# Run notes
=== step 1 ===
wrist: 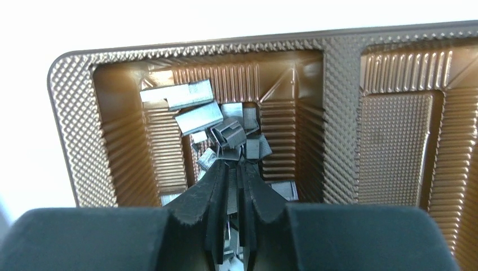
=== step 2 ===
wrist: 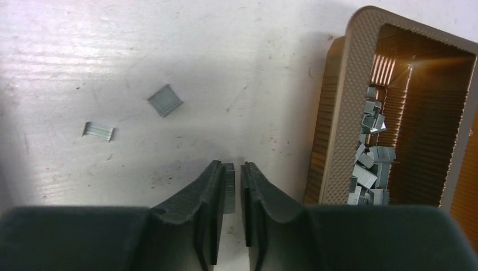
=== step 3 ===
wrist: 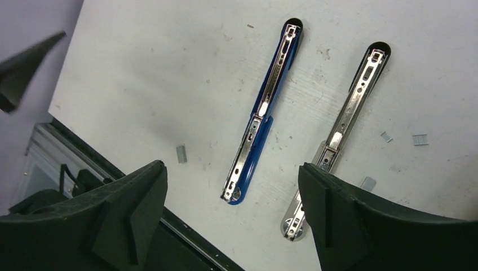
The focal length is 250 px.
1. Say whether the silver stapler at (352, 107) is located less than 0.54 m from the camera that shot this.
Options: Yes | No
Yes
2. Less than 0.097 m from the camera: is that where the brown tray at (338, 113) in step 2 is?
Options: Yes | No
No
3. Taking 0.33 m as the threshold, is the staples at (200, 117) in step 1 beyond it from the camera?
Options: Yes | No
No
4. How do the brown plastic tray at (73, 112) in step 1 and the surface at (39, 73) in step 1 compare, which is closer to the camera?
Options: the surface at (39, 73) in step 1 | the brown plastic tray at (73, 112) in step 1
the brown plastic tray at (73, 112) in step 1
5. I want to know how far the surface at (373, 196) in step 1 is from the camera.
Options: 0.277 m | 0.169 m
0.169 m
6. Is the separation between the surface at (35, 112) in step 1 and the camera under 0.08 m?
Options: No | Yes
No
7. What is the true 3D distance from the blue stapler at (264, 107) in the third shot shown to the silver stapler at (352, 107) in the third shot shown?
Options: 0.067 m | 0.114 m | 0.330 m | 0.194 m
0.114 m
